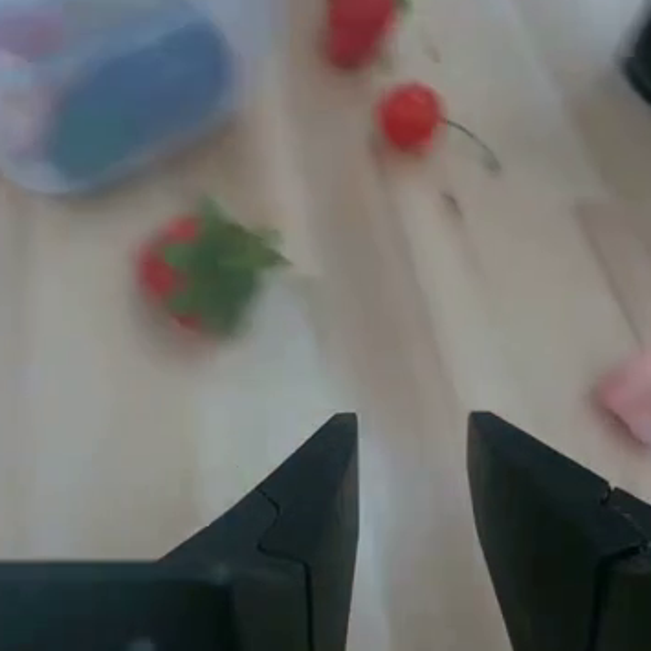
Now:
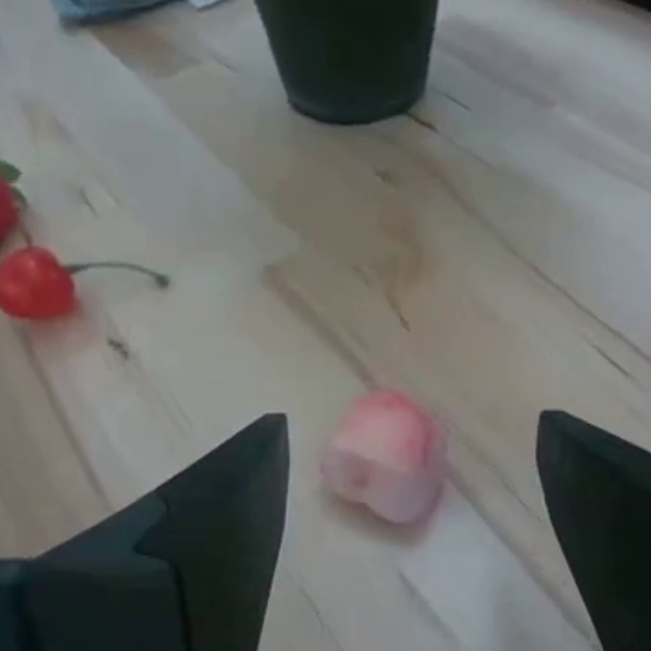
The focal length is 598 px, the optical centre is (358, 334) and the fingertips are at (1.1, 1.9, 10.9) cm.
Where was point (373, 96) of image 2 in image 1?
out of view
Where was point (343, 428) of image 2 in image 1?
out of view
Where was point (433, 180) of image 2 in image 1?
out of view
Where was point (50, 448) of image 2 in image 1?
[387, 252]
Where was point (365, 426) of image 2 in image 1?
out of view
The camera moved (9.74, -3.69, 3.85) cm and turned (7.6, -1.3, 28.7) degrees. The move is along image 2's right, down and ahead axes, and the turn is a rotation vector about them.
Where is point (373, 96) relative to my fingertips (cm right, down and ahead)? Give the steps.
Match in image 1: out of view, so can't triangulate
Estimated depth ≈ 25.0 cm
Right of the camera = (x - centre x) × depth / focal length = (373 - 358) × 25.0 / 598 = 0.6 cm
Down from the camera = (y - centre y) × depth / focal length = (96 - 334) × 25.0 / 598 = -9.9 cm
From the fingertips = (right, down, depth) - fingertips = (0.6, -9.9, 25.0) - (1.1, 1.9, 10.9) = (-0.5, -11.8, 14.1) cm
If I closed now, would that point be between the fingertips? no
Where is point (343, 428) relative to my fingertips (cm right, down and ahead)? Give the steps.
Match in image 1: out of view, so can't triangulate
Estimated depth ≈ 14.5 cm
Right of the camera = (x - centre x) × depth / focal length = (343 - 358) × 14.5 / 598 = -0.4 cm
Down from the camera = (y - centre y) × depth / focal length = (428 - 334) × 14.5 / 598 = 2.3 cm
From the fingertips = (right, down, depth) - fingertips = (-0.4, 2.3, 14.5) - (1.1, 1.9, 10.9) = (-1.5, 0.4, 3.6) cm
If I closed now, would that point be between the fingertips? no
